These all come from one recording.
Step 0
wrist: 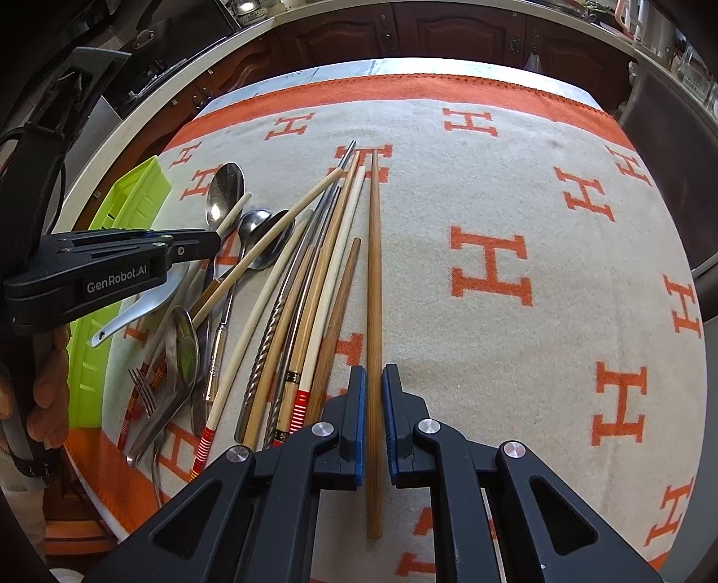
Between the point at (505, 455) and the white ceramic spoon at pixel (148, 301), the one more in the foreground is the point at (505, 455).
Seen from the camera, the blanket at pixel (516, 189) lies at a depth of 0.156 meters.
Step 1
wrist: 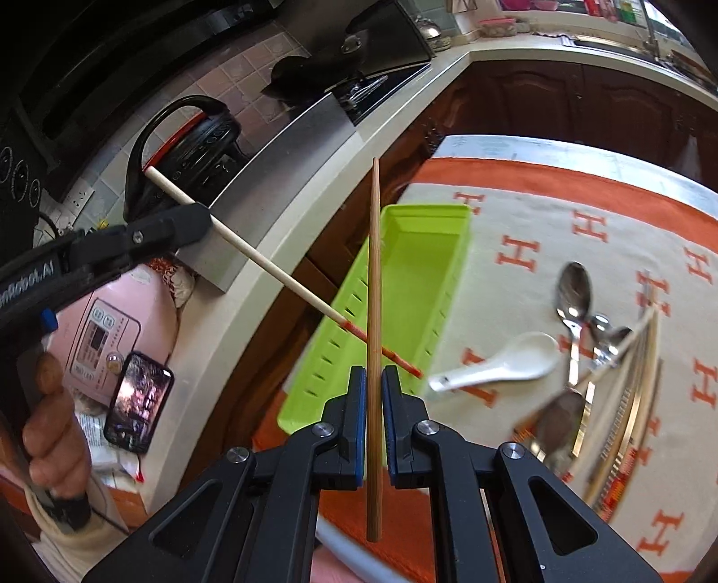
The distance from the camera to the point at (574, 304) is 0.220 meters.
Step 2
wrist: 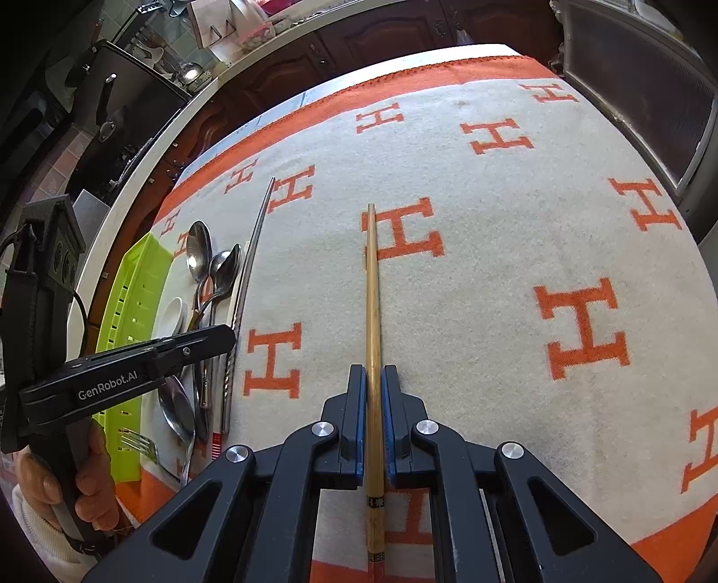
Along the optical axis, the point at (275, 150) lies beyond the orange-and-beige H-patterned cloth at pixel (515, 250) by 0.140 meters.
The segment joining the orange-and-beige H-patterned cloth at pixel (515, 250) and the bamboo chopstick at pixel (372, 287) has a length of 0.080 meters.
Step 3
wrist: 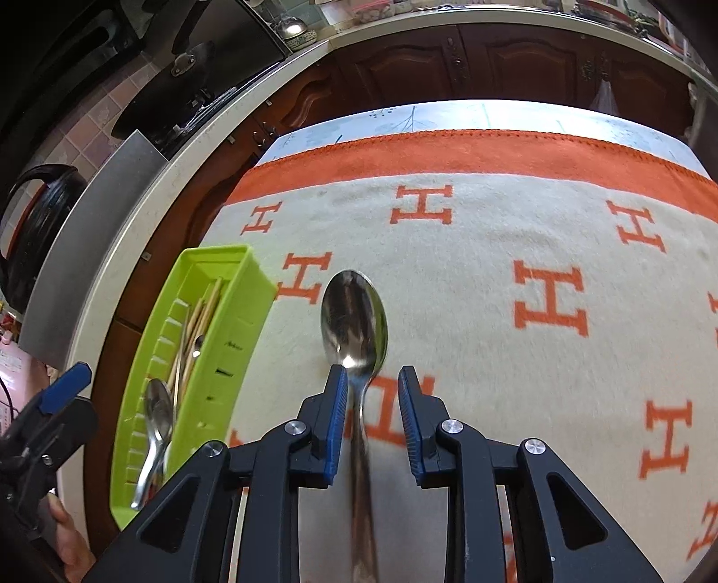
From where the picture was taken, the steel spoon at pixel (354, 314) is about 0.144 meters away.
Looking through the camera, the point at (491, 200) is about 0.177 meters away.
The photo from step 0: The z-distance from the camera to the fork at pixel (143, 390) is 0.137 meters.
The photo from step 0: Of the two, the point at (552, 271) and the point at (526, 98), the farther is the point at (526, 98).
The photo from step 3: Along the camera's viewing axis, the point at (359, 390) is 0.143 meters out.
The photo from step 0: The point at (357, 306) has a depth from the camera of 0.145 meters.
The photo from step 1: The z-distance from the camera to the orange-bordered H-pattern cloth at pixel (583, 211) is 0.266 meters.
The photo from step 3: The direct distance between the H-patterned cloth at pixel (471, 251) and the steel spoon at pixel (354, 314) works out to 0.085 meters.
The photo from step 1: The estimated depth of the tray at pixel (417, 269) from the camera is 0.339 meters.
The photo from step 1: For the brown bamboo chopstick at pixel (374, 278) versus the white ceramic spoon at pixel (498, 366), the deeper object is the white ceramic spoon.
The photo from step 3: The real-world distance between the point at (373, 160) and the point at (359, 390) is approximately 0.216 meters.
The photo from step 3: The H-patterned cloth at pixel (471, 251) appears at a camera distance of 0.165 meters.
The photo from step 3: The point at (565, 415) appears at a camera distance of 0.106 meters.
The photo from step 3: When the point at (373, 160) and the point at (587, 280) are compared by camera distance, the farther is the point at (373, 160).
